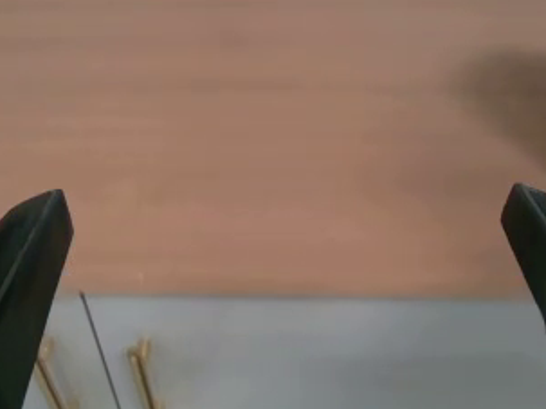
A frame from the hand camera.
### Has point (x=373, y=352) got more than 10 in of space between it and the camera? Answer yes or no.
yes

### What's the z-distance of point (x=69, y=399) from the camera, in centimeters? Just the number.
52.6

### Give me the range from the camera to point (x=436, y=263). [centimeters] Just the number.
41.6

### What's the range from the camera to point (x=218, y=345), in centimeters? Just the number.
46.2

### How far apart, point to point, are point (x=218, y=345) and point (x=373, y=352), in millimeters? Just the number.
125

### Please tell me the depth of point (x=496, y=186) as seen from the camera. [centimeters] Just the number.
48.6

